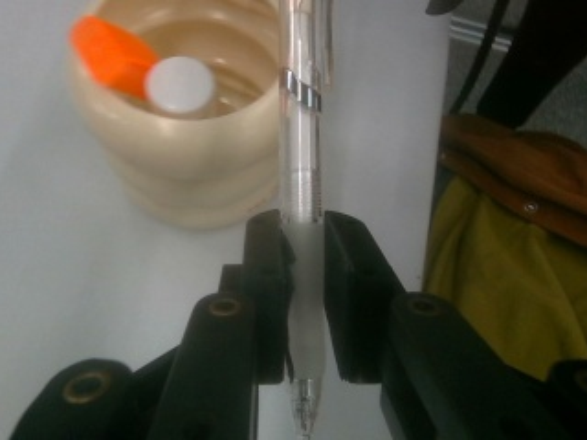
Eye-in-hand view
The camera's distance to the surface at (525, 176) comes out to 32.7 centimeters.
Straight-line distance, the surface at (299, 118) to the surface at (386, 118): 20.6 centimeters.
The distance between the lens and the surface at (299, 118) is 9.1 centimeters.
Between the surface at (556, 175) and the surface at (386, 118), the object deeper in the scene is the surface at (556, 175).
Seen from the camera, the surface at (250, 156) lies at a depth of 16.0 centimeters.
The scene depth at the surface at (400, 180) is 26.7 centimeters.
The estimated distance from the surface at (556, 175) to the surface at (534, 341) is 15.3 centimeters.
From the lens, the surface at (534, 341) is about 27.3 centimeters away.
